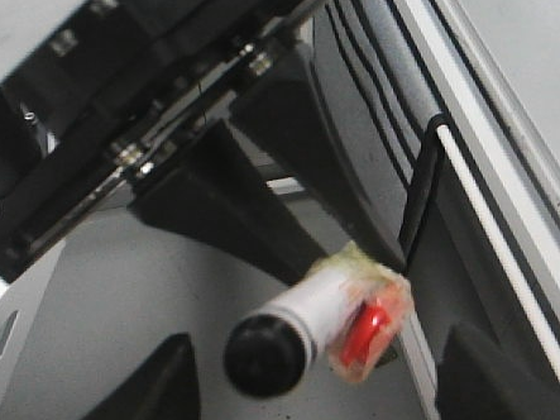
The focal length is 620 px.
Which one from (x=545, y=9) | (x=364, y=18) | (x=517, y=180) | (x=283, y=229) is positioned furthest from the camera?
(x=364, y=18)

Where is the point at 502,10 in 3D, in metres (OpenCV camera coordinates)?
(0.139, -0.125, 0.381)

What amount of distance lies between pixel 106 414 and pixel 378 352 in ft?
0.28

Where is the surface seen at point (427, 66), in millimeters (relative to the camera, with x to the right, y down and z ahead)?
(123, -120, 509)

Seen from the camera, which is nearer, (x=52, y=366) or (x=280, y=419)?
(x=280, y=419)

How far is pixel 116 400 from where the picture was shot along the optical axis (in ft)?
0.29

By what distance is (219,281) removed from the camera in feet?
4.30

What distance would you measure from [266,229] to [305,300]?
0.177 feet

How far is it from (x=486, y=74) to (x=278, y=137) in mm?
283

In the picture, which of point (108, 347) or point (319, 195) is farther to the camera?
point (108, 347)

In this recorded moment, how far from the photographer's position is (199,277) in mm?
1321

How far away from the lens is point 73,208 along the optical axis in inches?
7.22

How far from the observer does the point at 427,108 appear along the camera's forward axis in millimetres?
536

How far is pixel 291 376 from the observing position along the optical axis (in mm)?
111

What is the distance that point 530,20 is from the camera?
13.85 inches

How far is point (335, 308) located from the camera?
0.14 meters

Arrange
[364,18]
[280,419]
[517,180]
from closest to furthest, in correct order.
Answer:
[517,180]
[364,18]
[280,419]

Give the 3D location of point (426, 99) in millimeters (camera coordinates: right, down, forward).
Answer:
(129, -97, 537)

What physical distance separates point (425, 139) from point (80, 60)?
0.44 meters

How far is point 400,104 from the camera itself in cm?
60.1

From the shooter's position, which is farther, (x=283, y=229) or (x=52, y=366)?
(x=52, y=366)

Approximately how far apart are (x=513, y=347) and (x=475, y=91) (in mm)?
194

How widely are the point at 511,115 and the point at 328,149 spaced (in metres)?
0.25
